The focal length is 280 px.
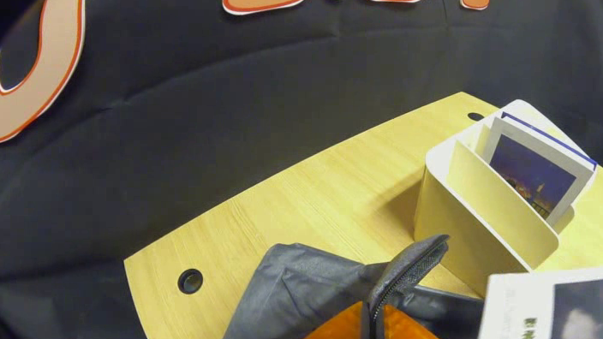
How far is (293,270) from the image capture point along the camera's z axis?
0.42 m

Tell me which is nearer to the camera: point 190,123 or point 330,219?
point 190,123

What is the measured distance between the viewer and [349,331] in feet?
0.34

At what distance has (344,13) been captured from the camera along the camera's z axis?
16.01 inches

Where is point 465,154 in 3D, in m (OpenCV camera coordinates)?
(0.250, -0.032, 0.368)

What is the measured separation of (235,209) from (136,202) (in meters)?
0.22

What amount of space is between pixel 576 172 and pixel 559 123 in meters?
1.15

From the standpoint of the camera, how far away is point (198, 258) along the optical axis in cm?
50.9

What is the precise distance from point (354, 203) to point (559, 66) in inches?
46.39

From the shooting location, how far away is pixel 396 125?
0.74m

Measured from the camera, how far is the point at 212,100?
0.42 metres

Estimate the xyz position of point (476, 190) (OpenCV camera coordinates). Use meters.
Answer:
(0.281, 0.034, 0.377)

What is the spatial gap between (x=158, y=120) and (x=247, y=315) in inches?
14.46

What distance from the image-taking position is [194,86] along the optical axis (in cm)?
38.0

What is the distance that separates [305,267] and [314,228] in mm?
116

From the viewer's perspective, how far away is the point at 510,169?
330mm

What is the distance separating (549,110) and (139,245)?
1692mm

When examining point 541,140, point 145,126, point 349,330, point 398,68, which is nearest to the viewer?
point 349,330

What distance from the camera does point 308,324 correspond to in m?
0.35

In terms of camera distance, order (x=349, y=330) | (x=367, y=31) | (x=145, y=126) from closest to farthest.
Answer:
(x=349, y=330), (x=145, y=126), (x=367, y=31)

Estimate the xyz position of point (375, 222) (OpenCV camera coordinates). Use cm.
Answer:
(14.2, 11.6, 50.6)

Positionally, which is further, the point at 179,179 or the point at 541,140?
the point at 179,179

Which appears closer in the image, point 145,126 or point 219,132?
point 145,126
